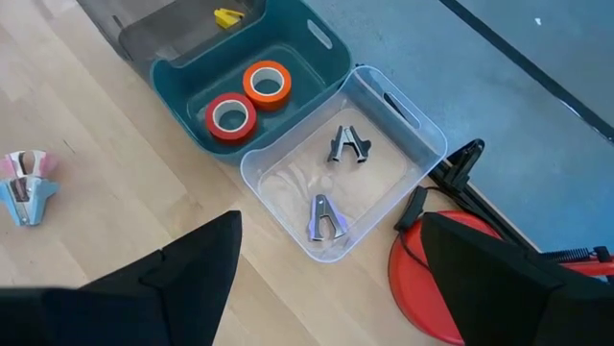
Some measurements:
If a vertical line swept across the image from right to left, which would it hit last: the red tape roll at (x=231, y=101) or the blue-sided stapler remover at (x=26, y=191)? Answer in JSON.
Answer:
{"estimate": "the blue-sided stapler remover"}
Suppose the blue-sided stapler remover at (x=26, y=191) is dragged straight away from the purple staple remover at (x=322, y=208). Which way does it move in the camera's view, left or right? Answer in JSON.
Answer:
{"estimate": "left"}
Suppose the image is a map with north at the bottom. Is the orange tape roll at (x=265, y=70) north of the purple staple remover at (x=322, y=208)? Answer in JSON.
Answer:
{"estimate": "no"}
